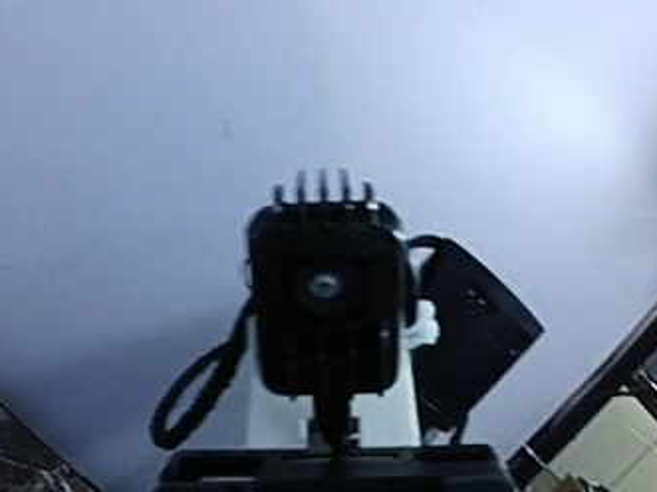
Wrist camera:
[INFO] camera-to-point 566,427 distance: 758 mm
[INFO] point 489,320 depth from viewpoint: 253 mm
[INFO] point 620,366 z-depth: 749 mm
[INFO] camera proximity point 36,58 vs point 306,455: Point 306,455
